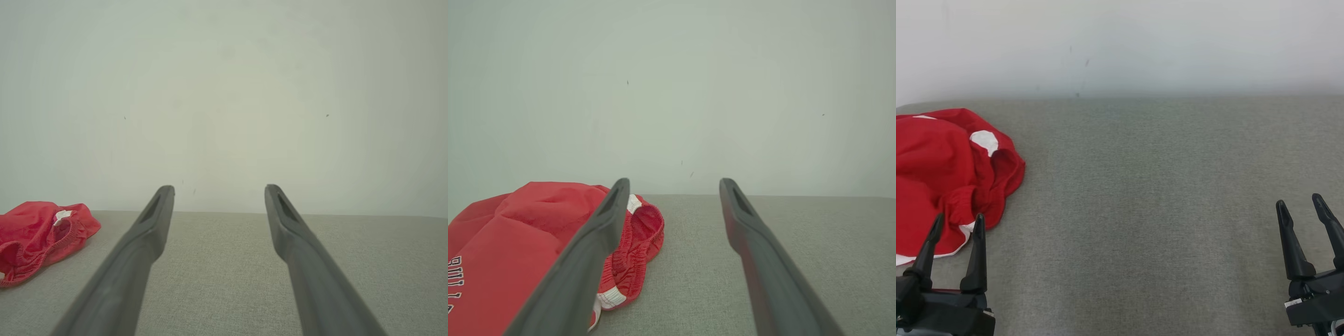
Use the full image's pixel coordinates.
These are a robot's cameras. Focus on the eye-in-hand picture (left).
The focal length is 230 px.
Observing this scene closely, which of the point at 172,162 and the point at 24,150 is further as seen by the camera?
the point at 24,150

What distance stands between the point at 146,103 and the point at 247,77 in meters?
0.290

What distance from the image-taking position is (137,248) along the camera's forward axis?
75 mm

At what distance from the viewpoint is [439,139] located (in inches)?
19.33

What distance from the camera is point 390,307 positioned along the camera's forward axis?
0.826ft

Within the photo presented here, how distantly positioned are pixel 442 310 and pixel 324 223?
0.702ft

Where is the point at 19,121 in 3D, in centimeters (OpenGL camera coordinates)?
(-70.7, 16.0, -76.9)

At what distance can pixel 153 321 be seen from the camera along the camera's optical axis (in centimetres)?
27.0

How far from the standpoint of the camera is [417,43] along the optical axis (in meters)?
0.447

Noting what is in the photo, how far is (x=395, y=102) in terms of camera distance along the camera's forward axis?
494 mm

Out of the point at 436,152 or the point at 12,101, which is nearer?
the point at 436,152

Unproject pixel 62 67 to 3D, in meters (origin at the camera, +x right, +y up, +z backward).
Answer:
(-0.482, 0.301, -0.670)

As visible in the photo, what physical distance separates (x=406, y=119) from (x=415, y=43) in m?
0.156

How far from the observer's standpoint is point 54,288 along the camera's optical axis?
1.114 ft

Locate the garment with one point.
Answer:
[8,243]

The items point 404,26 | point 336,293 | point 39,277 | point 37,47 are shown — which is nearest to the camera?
point 336,293

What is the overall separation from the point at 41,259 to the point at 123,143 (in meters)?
0.390

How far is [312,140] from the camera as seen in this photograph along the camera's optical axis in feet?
1.853
